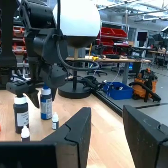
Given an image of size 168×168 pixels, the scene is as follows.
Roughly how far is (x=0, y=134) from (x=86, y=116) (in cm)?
38.9

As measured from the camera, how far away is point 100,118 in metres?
0.500

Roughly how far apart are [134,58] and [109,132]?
2.854 m

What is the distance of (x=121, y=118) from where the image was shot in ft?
1.673

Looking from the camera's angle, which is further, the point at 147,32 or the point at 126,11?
the point at 126,11

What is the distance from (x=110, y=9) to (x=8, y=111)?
5.516 metres

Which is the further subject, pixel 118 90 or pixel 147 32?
pixel 147 32

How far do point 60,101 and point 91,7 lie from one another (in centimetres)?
37.7

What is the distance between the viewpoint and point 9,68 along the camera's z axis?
2.242 ft

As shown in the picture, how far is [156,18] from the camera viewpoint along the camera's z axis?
510.0 centimetres

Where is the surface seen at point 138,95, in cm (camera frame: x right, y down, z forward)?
(104.1, 22.0, 285.0)

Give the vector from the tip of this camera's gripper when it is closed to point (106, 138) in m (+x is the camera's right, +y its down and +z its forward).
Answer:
(0.043, 0.127, 0.289)

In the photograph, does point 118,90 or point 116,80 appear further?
point 116,80

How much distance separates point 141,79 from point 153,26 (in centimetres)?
346.0

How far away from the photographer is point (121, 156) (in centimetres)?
33.7

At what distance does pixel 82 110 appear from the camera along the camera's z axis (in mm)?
92

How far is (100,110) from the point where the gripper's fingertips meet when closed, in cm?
45.6

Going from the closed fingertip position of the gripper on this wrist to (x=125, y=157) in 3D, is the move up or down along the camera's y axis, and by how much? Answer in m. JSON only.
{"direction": "down", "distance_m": 0.147}

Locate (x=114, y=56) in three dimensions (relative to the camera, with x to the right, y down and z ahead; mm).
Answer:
(595, -527, 2892)

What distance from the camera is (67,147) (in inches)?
1.70

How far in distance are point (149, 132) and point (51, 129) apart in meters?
0.389

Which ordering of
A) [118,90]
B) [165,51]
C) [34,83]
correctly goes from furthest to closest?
[165,51] > [118,90] > [34,83]

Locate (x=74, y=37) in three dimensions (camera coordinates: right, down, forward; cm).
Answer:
(-3.4, -17.9, 58.6)

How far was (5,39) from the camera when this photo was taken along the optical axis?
609 mm

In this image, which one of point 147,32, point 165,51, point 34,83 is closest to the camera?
point 34,83

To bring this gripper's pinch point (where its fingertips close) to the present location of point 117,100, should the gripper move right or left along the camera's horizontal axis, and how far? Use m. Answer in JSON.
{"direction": "right", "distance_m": 0.622}

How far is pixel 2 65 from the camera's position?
0.640 metres
